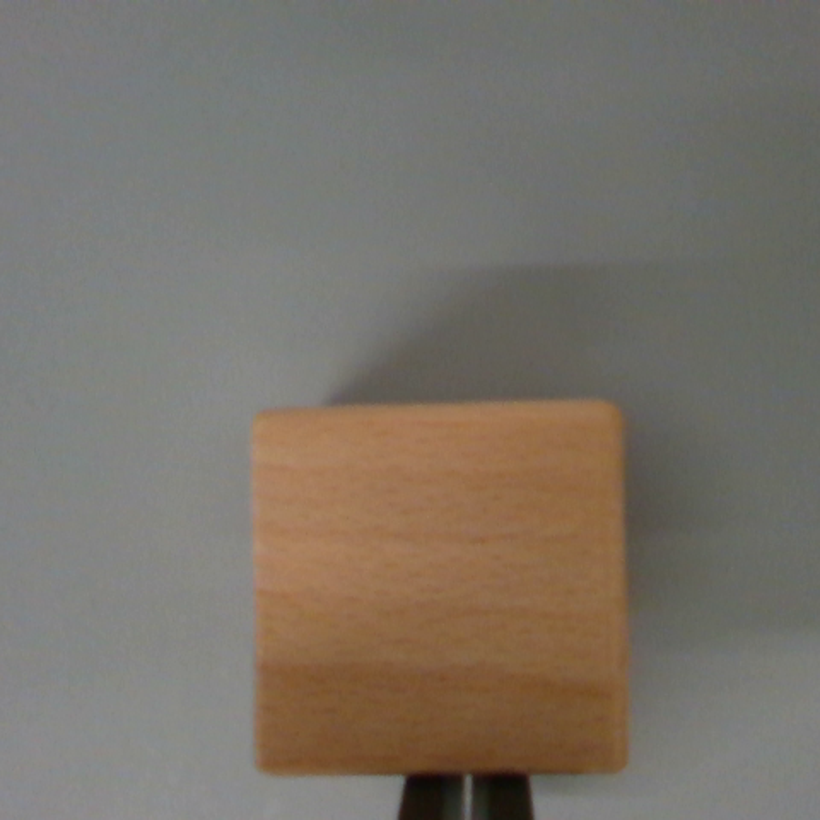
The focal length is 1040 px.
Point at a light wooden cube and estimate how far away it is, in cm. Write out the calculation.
Pixel: (443, 590)
Opposite edges: (254, 591), (623, 585)
Size in pixels = √((623 - 254)² + (591 - 585)²) = 369 px
Real size ≈ 4.3 cm
Distance from the camera = focal length × real size / size in pixels = 1040 × 4.3 / 369 = 12.1 cm
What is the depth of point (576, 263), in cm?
16.3
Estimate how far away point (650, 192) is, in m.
0.162
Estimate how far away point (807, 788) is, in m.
0.165
